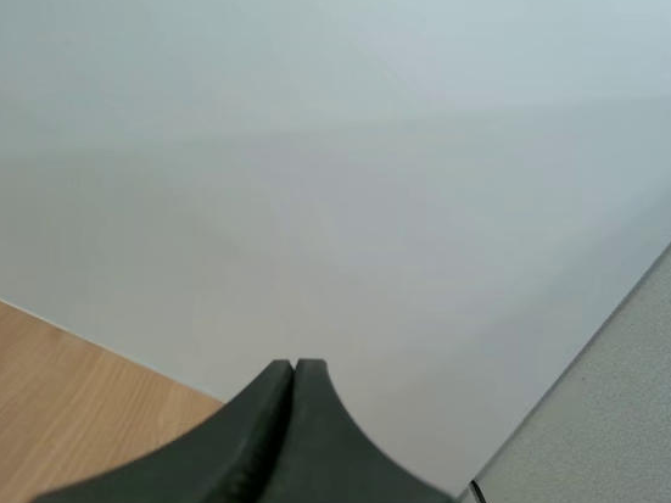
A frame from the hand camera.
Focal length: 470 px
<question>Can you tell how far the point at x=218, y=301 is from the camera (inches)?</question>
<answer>20.2 inches</answer>
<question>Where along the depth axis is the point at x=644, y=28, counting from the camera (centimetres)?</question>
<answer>45.2 centimetres</answer>
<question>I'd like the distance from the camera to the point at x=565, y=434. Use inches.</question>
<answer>21.3 inches</answer>
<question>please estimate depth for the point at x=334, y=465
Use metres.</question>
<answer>0.064 metres</answer>
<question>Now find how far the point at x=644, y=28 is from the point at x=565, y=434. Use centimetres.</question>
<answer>44.6 centimetres</answer>
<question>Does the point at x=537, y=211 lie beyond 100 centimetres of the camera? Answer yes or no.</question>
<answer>no</answer>
